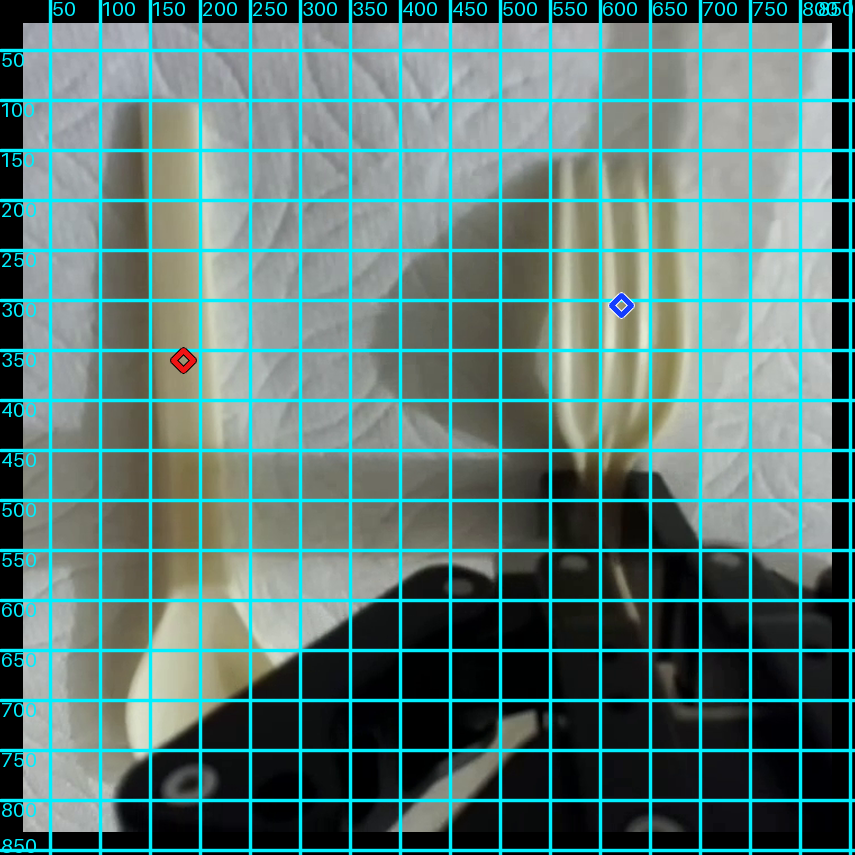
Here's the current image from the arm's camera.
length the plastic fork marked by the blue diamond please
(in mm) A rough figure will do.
77
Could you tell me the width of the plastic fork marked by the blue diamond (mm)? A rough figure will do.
25
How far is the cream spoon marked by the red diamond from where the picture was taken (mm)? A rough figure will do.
152
